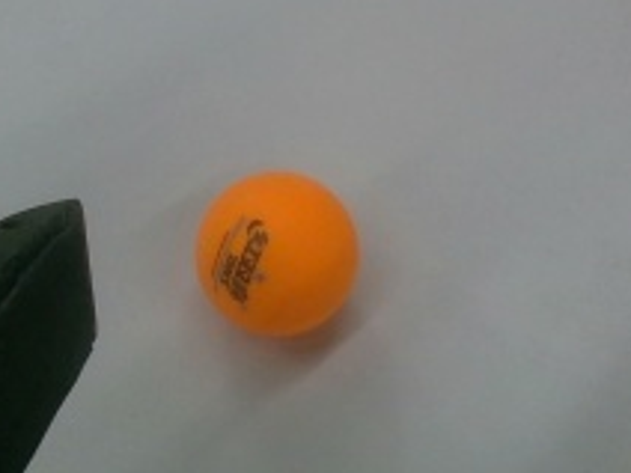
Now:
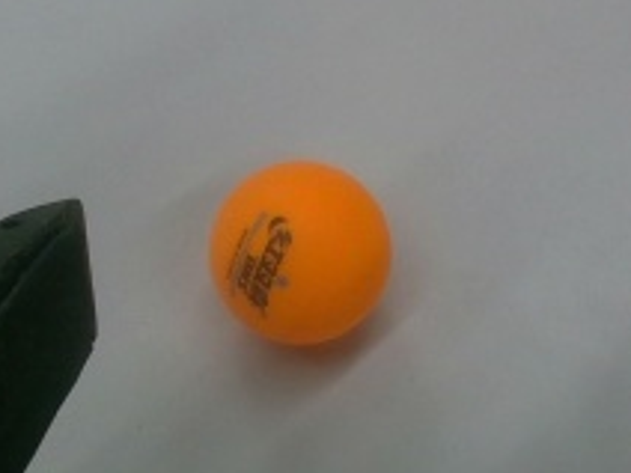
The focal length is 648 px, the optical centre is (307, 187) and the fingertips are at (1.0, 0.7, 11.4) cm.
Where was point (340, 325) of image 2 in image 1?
[313, 318]
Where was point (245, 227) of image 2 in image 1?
[227, 230]
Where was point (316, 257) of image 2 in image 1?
[290, 256]
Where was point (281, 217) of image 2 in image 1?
[258, 221]
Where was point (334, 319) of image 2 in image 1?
[307, 313]
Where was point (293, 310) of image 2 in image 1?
[270, 304]
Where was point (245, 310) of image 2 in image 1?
[227, 305]
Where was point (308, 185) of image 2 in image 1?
[282, 192]
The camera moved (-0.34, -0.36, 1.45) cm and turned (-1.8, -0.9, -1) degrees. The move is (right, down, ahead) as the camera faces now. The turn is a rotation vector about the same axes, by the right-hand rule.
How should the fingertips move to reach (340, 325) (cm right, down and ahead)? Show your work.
Same point in image 1: (313, 318)
Lens distortion: small
Without the rotation = (313, 318) rotated by (1.8, 0.9, 1) degrees = (321, 297)
Disparity in y = 297 - 325 = -28 px
Pixels from centre = 297 - 187 = 110 px
Depth = (focal length * move down - pixels from centre * move ahead) / disparity = (648 * (-0.36) - 110 * 1.45) / (-28) = (-233.28 - 159.5) / (-28) = -392.78 / (-28) = 14.0 cm
Right of the camera = (x - centre x) * depth / focal length = (340 - 307) * 14.0 / 648 = 0.7 cm
Down from the camera = (y - centre y) * depth / focal length = (325 - 187) * 14.0 / 648 = 3.0 cm
Offset = (right, down, depth) - fingertips = (0.7, 3.0, 14.0) - (1.0, 0.7, 11.4) = (-0.3, 2.3, 2.6) cm
Between the fingers? no
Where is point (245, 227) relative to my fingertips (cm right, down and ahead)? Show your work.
Same point in image 1: (227, 230)
Lens distortion: small
Without the rotation = (227, 230) rotated by (1.8, 0.9, 1) degrees = (237, 208)
Disparity in y = 208 - 227 = -19 px
Pixels from centre = 208 - 187 = 21 px
Depth = (focal length * move down - pixels from centre * move ahead) / disparity = (648 * (-0.36) - 21 * 1.45) / (-19) = (-233.28 - 30.45) / (-19) = -263.73 / (-19) = 13.9 cm
Right of the camera = (x - centre x) * depth / focal length = (245 - 307) * 13.9 / 648 = -1.3 cm
Down from the camera = (y - centre y) * depth / focal length = (227 - 187) * 13.9 / 648 = 0.9 cm
Offset = (right, down, depth) - fingertips = (-1.3, 0.9, 13.9) - (1.0, 0.7, 11.4) = (-2.3, 0.2, 2.5) cm
Between the fingers? no
